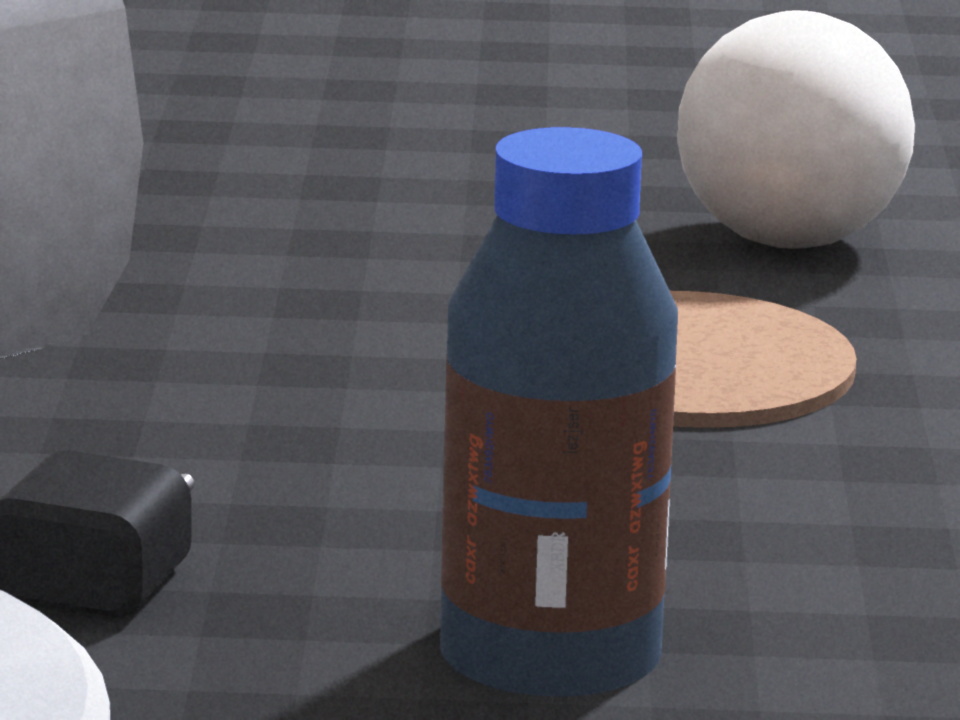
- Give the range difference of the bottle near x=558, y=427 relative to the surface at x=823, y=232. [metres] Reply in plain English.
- Looks like -0.266 metres.
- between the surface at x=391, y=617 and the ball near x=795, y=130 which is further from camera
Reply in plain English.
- I'd go with the ball near x=795, y=130.
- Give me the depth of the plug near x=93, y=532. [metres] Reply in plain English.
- I'd estimate 0.776 metres.
